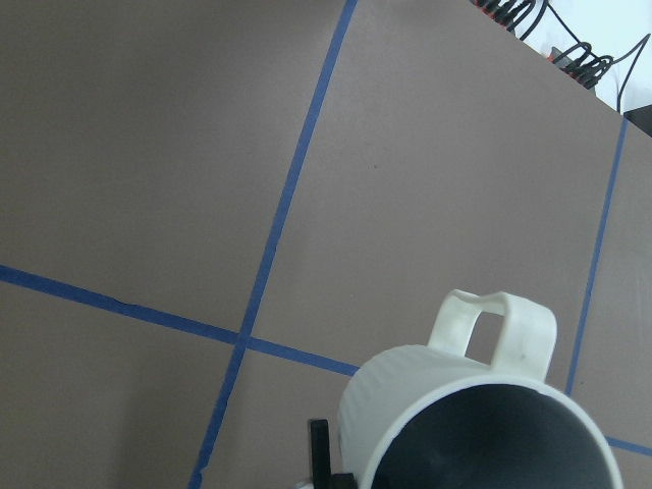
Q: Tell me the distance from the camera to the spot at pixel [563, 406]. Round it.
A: 17 cm
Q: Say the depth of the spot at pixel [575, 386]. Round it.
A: 55 cm
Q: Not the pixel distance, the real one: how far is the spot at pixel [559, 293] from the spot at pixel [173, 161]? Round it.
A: 44 cm
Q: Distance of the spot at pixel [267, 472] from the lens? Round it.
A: 39 cm
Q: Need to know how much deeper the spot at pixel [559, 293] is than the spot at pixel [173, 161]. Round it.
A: 18 cm
